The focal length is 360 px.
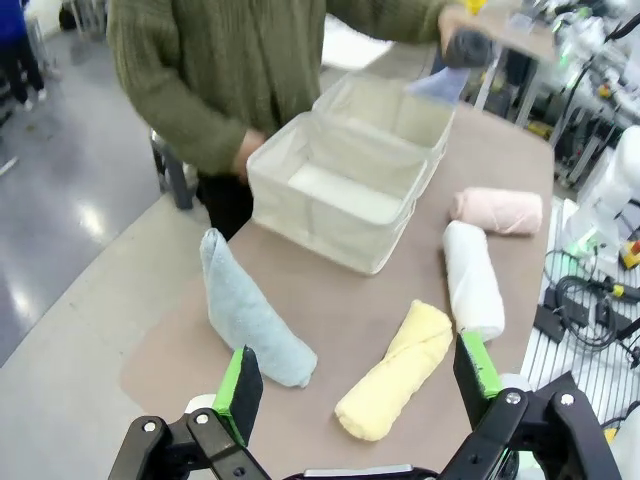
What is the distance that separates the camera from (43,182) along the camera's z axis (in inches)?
79.34

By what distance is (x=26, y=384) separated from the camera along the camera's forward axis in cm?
120.6

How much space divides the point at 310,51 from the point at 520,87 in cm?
232.1

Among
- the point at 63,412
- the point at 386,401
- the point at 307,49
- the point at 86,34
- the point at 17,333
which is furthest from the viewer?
the point at 86,34

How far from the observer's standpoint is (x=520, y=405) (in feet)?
0.253

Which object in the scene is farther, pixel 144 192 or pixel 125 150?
pixel 125 150

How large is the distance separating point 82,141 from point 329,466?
9.142 feet

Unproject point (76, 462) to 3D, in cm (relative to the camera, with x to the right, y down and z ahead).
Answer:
(-99.0, 89.9, 105.0)

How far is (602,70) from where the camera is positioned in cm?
200.4

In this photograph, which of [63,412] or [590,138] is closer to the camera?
[63,412]

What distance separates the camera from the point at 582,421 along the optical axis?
2.56 inches

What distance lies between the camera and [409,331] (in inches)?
20.29

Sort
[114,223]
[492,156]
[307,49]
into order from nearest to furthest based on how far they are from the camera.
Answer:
[307,49] → [492,156] → [114,223]

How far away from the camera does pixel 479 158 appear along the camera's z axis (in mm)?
889

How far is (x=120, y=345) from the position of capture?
1387mm

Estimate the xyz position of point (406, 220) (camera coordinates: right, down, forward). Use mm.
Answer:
(177, -46, 707)

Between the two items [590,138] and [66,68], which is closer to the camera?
[590,138]

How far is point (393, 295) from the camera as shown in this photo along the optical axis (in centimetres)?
63.3

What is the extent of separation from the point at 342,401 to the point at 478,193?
0.488m

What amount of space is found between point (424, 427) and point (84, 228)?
202.3 centimetres

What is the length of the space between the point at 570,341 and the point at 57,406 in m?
1.884

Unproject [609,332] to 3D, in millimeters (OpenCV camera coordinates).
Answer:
(788, 240, 730)

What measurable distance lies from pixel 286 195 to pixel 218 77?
25.0cm
